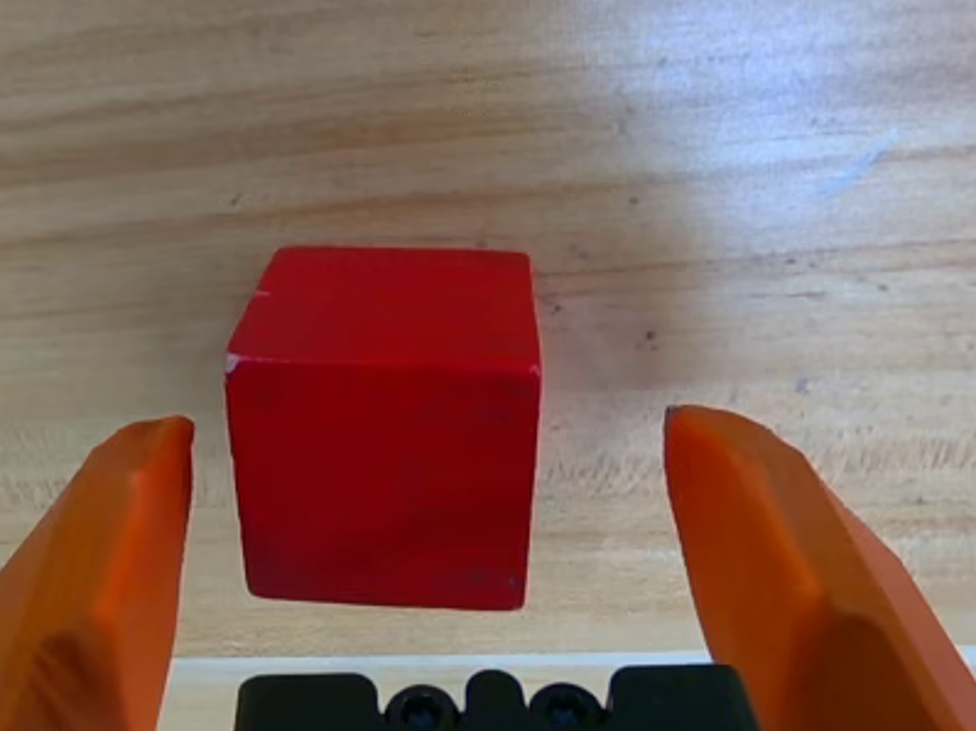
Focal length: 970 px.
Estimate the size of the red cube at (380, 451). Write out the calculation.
True span ≈ 5.2 cm
Edge pixels: (377, 602), (385, 251)
Span in the image = √((385 - 377)² + (602 - 251)²) = 351 px
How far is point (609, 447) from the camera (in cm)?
16.8
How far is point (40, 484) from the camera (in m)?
0.186
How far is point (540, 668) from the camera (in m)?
0.196
